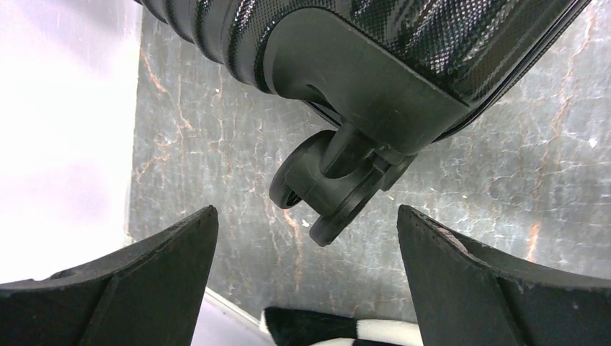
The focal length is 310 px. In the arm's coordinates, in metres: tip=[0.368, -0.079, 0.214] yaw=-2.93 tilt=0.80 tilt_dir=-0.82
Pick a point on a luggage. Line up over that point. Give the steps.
Luggage: pixel (400, 66)
Where the gripper would land: (398, 154)
Gap right in the picture ≈ 0.044 m
Gap up in the picture ≈ 0.063 m
Picture right, in the arm's axes = (cos(yaw), sin(yaw)) = (cos(-2.93), sin(-2.93)) = (-0.978, -0.210)
Picture up, in the arm's axes = (-sin(yaw), cos(yaw)) = (0.210, -0.978)
Move = gap right · picture right + gap up · picture up = 0.044 · (-0.978, -0.210) + 0.063 · (0.210, -0.978) = (-0.030, -0.071) m
New position = tip + move = (0.368, -0.079) + (-0.030, -0.071) = (0.338, -0.150) m
Length of the move = √((-0.030)² + (-0.071)²) = 0.077 m
Lined up to begin with (within 0.02 m)? 0.077 ≥ 0.02, so no
